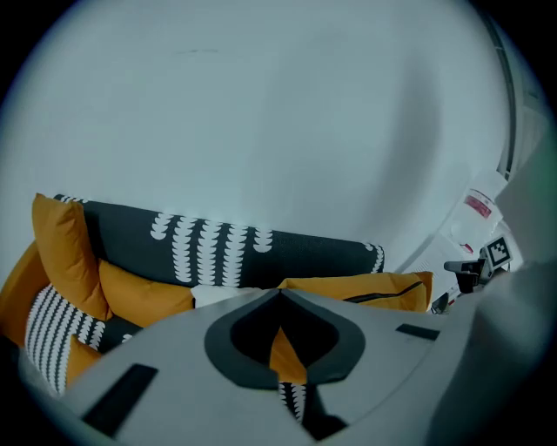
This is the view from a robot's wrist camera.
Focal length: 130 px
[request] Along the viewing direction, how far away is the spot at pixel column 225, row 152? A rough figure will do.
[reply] 24 centimeters
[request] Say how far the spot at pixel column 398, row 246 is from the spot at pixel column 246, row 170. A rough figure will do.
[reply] 76 centimeters
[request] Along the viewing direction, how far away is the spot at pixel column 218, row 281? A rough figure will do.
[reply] 32 centimeters
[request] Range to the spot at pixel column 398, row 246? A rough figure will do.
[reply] 52 centimeters
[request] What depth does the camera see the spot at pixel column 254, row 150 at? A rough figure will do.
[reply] 24 centimeters
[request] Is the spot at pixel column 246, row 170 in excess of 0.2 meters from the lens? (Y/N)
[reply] Y
